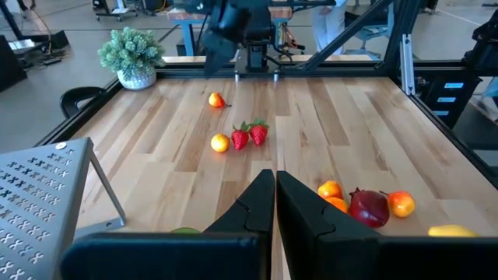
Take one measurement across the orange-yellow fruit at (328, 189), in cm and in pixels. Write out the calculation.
Physical span: about 3.0 cm
Edge pixels: (318, 189), (341, 189)
Apparent span = 341 - 318 = 23 px
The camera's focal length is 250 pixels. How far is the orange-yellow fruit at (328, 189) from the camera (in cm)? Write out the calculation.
Depth = focal length * physical span / apparent span = 250 * 3.0 / 23 = 32.6 cm
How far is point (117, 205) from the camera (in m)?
0.317
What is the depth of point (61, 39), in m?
3.682
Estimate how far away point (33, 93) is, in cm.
268.1
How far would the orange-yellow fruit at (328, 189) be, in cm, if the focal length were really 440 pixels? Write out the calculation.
Depth = focal length * physical span / apparent span = 440 * 3.0 / 23 = 57.4 cm
